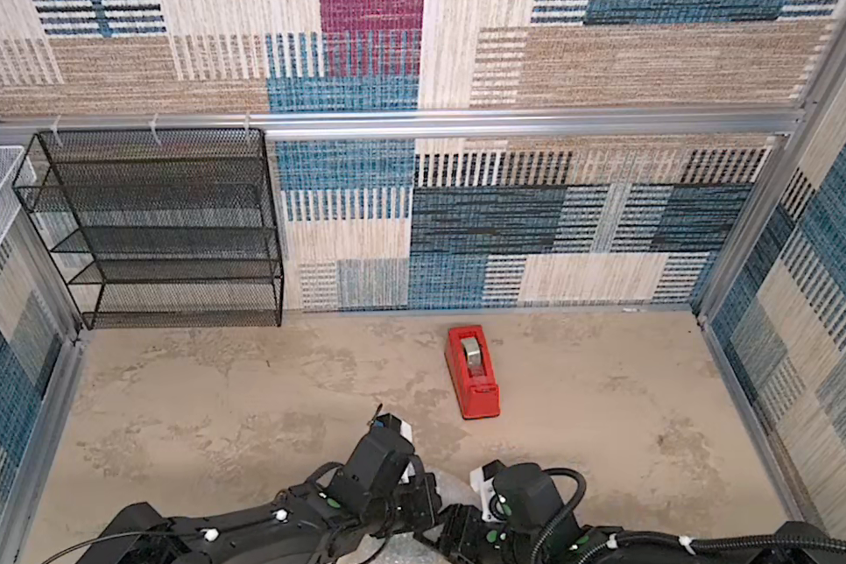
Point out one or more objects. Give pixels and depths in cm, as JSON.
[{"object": "red tape dispenser", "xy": [466, 349], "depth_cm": 107.9}, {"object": "black wire mesh shelf", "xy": [154, 229], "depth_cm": 112.1}]
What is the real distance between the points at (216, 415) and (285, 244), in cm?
31.5
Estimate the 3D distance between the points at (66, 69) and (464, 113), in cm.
55.3
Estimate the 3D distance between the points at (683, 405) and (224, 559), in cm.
87.5
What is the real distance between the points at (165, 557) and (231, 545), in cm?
5.3
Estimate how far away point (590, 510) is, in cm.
98.4
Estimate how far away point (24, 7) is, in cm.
83.7
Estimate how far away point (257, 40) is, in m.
0.877
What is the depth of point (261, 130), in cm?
94.7
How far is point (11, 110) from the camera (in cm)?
94.5
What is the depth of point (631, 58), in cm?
90.6
